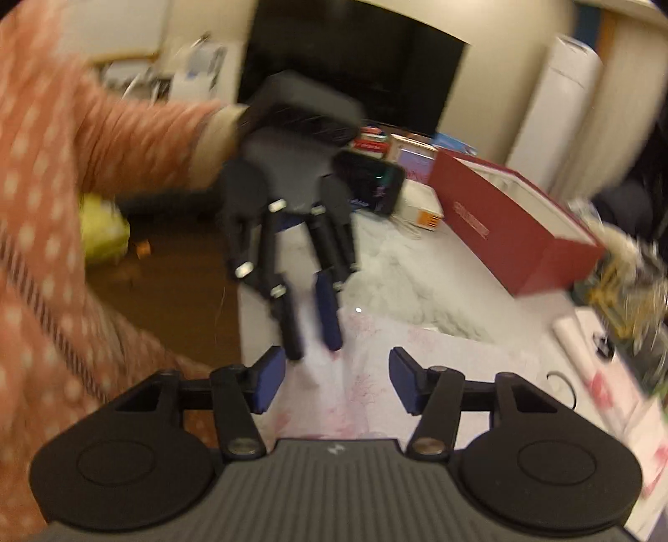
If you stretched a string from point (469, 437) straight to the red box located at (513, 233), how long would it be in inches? 11.4 inches
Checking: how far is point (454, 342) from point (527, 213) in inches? 8.4 inches
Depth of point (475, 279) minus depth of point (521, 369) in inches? 4.2 inches
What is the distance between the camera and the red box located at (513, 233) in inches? 14.9 inches
